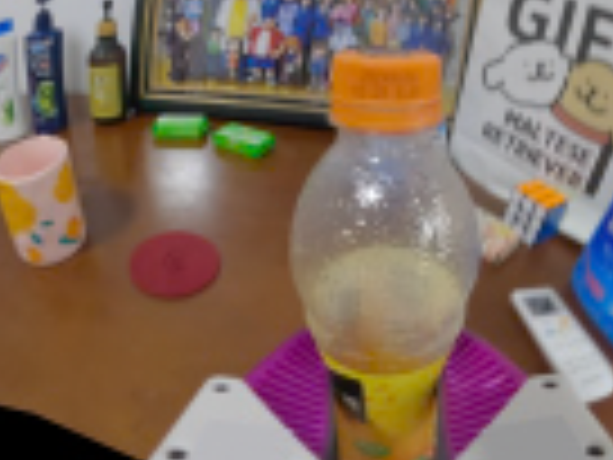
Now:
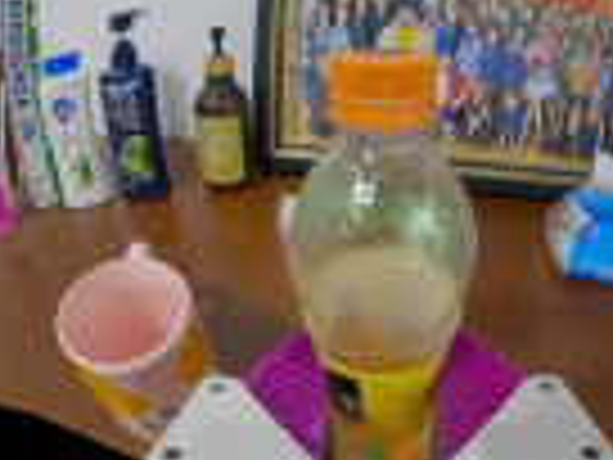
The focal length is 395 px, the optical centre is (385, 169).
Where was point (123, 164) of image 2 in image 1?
[36, 103]
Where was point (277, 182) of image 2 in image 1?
[144, 119]
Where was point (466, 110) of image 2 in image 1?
[283, 60]
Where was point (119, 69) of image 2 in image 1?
[39, 31]
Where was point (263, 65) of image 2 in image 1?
[139, 28]
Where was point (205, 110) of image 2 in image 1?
[95, 62]
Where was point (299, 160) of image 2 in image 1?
[162, 101]
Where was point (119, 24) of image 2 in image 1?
out of view
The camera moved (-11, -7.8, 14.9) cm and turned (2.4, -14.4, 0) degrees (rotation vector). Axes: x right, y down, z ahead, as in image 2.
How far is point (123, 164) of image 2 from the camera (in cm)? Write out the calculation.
Match in image 1: (36, 103)
Lens distortion: too large to triangulate
Depth ≈ 41.9 cm
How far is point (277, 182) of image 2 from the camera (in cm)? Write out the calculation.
Match in image 1: (144, 119)
Lens distortion: too large to triangulate
Depth ≈ 52.1 cm
